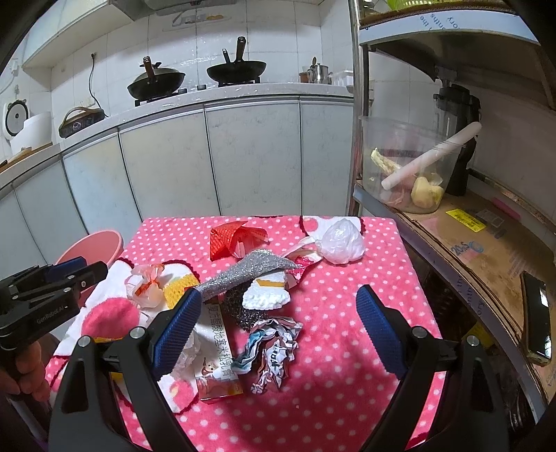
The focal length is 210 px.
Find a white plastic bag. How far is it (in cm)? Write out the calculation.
Pixel: (342, 245)
Opposite edges: (325, 259), (358, 231)
Apparent size = √((358 - 325)² + (259 - 231)²) = 43 px
Physical size ≈ 6.1 cm
Distance = focal length · physical size / apparent size = 210 · 6.1 / 43 = 29.8 cm
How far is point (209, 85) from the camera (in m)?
1.085
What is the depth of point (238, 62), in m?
0.751
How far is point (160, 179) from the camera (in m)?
0.809
